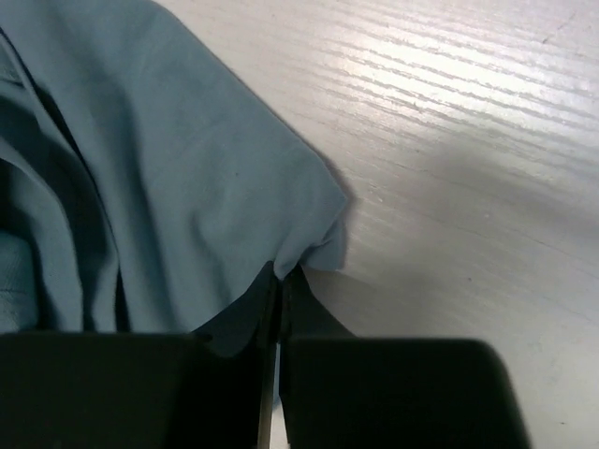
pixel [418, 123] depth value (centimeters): 12.3
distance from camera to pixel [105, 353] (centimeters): 3.3
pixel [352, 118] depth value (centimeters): 13.1
